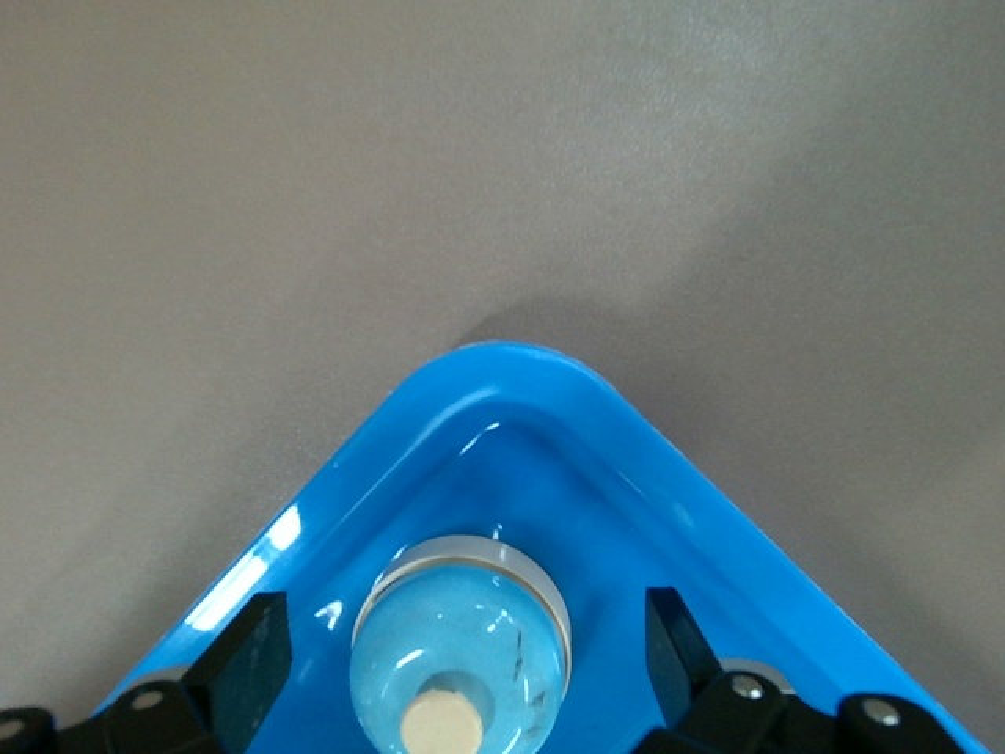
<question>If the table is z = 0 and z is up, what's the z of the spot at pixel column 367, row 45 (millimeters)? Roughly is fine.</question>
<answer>It's 0 mm up.</answer>
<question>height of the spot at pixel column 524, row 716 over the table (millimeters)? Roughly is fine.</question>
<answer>Its height is 40 mm.</answer>
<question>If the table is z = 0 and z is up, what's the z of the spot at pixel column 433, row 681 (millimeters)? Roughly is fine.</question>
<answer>It's 43 mm up.</answer>
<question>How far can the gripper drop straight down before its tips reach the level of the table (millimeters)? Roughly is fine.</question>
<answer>The drop is 24 mm.</answer>
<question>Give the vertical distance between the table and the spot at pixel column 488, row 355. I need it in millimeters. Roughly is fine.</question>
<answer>Its height is 34 mm.</answer>
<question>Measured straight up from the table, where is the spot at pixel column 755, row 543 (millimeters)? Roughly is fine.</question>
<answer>Its height is 32 mm.</answer>
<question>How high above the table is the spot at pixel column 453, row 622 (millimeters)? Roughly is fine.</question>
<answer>It's 36 mm up.</answer>
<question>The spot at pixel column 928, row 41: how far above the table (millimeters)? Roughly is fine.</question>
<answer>It's 0 mm up.</answer>
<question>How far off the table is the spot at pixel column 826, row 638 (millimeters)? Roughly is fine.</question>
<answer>It's 31 mm up.</answer>
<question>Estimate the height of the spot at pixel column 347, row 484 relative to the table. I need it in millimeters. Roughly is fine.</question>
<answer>Its height is 36 mm.</answer>
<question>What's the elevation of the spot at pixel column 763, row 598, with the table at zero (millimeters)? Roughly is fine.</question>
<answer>Its height is 31 mm.</answer>
